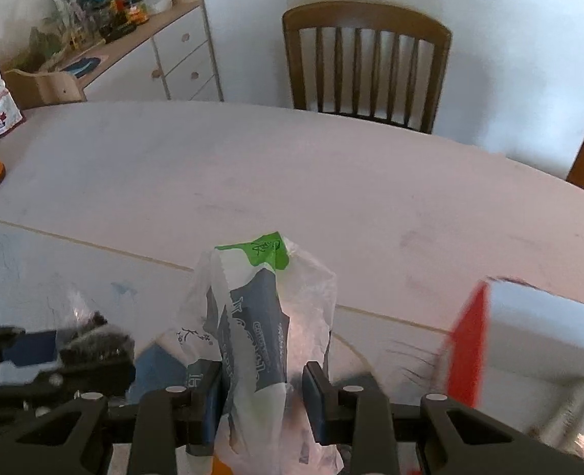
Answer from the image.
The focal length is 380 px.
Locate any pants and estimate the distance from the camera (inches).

I can't see the pants here.

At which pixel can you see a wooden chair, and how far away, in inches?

(x=370, y=62), 39.9 inches

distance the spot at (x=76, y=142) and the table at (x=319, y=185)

Looks like 16.9 inches.

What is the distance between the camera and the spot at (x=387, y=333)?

The depth is 12.8 inches.

